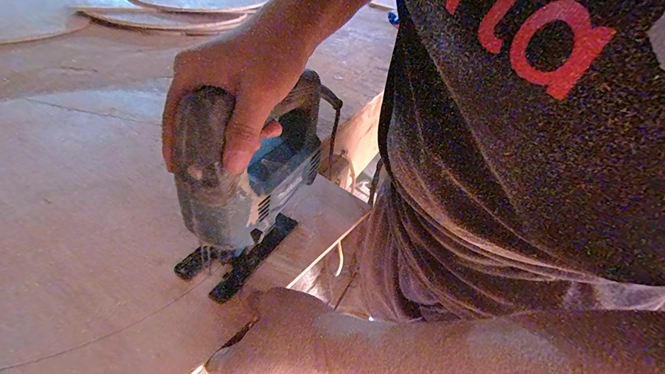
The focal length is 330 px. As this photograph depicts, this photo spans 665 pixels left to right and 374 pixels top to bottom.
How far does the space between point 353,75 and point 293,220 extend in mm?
567

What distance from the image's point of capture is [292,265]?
0.378 m

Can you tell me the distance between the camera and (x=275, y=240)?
395 mm

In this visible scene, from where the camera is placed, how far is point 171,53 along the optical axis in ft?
2.686

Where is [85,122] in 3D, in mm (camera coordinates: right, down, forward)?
(-389, -103, 519)

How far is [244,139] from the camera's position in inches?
9.71

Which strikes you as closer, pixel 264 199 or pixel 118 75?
pixel 264 199

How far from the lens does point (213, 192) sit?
0.263m

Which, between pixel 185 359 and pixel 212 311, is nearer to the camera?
pixel 185 359

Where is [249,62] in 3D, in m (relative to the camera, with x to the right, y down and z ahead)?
(-0.063, -0.095, 0.251)

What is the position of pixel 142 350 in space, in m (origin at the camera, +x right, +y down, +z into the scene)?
(-0.165, 0.142, 0.285)

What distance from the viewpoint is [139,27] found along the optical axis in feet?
3.009

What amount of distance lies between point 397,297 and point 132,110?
1.838 ft

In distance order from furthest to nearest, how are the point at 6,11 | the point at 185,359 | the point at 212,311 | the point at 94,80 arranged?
the point at 6,11
the point at 94,80
the point at 212,311
the point at 185,359

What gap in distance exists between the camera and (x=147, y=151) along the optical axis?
48.5 centimetres

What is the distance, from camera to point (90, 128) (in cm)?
50.8

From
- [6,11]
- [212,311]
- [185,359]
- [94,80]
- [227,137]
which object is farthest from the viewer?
[6,11]

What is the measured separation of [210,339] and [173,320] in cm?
4.1

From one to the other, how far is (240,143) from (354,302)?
107.1 centimetres

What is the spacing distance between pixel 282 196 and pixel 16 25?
3.109 ft

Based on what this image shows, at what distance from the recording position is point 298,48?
25.7cm

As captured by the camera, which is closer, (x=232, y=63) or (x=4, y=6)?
(x=232, y=63)

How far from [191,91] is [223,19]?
0.892 m
